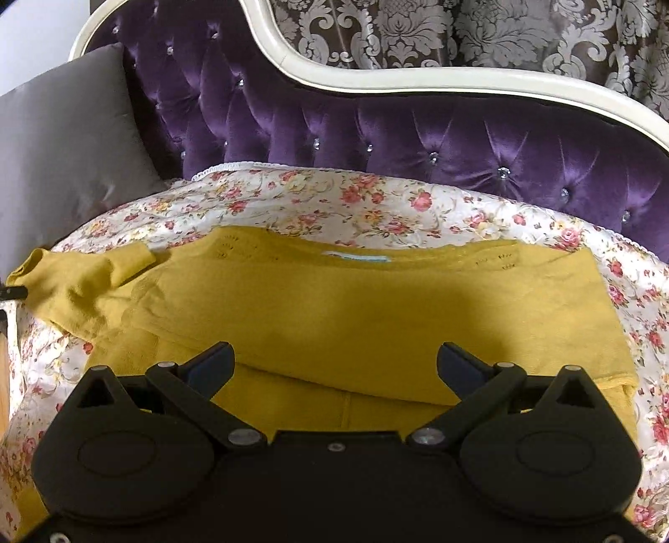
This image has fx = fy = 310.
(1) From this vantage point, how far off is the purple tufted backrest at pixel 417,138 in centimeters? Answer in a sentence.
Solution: The purple tufted backrest at pixel 417,138 lies at roughly 40.3 cm from the camera.
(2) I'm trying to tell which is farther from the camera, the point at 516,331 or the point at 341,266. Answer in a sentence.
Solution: Out of the point at 516,331 and the point at 341,266, the one further from the camera is the point at 341,266.
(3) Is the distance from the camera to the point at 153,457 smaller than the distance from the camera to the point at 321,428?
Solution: yes
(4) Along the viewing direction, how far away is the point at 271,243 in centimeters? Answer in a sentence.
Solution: Seen from the camera, the point at 271,243 lies at a depth of 31.0 cm.
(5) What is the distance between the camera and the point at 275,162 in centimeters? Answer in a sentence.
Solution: From the viewpoint of this photo, the point at 275,162 is 54.1 cm away.
